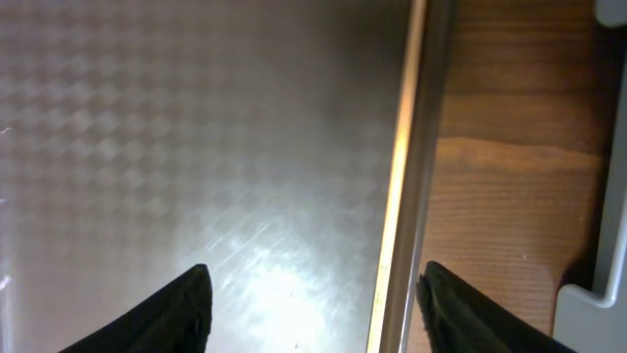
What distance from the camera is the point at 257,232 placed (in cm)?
21.1

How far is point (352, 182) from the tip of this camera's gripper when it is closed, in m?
0.114

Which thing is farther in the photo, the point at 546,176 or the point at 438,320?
the point at 546,176

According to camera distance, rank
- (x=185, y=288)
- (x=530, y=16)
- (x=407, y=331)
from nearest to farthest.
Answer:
(x=185, y=288) → (x=530, y=16) → (x=407, y=331)

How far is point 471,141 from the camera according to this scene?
194mm

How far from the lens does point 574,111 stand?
0.614 ft

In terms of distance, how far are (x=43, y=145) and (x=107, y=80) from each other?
0.065 meters

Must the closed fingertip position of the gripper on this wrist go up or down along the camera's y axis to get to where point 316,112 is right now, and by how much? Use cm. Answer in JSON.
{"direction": "up", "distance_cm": 7.4}

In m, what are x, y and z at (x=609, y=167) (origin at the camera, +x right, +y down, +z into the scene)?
(0.180, -0.005, 0.190)

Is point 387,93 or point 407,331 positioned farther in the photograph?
point 407,331

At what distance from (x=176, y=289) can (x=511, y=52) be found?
8.31 inches

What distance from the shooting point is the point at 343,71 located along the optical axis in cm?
19.3

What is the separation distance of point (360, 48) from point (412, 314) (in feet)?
0.574

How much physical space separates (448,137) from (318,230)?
10.0 centimetres

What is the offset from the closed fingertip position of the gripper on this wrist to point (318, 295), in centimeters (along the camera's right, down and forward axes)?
(0.6, 4.6, 11.9)

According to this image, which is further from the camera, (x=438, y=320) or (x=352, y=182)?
(x=352, y=182)

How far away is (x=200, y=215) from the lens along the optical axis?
0.697ft

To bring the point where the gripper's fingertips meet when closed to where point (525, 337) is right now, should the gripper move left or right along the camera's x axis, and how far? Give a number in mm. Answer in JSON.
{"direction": "right", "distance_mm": 42}

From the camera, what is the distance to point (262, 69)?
0.645 feet

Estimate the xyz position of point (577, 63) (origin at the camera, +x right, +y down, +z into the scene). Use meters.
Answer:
(0.156, -0.065, 0.183)

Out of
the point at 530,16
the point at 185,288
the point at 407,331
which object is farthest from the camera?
the point at 407,331

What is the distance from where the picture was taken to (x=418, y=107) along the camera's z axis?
0.635 ft

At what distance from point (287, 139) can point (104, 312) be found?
184 millimetres

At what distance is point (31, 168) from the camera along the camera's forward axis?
21.7cm

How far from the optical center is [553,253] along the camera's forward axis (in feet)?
0.656

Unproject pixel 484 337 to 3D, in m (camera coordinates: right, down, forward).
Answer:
(0.035, 0.032, 0.063)

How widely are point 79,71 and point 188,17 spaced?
0.266 ft
